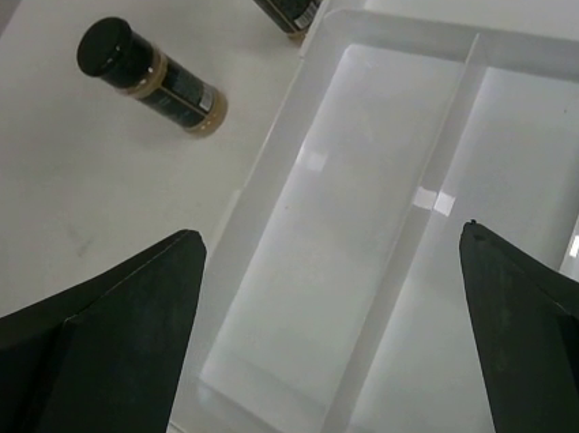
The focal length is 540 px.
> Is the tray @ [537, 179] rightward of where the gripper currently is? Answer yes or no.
yes
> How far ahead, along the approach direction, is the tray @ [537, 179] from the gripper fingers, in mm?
100 mm
